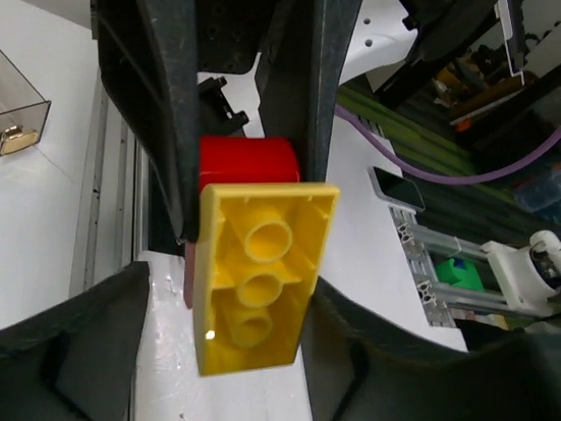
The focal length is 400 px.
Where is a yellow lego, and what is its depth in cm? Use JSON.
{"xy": [261, 277], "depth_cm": 10.5}
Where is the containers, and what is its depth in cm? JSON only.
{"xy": [1, 80], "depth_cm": 42.3}
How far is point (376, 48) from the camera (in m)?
0.382
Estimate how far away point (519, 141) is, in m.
3.545
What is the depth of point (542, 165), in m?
3.687
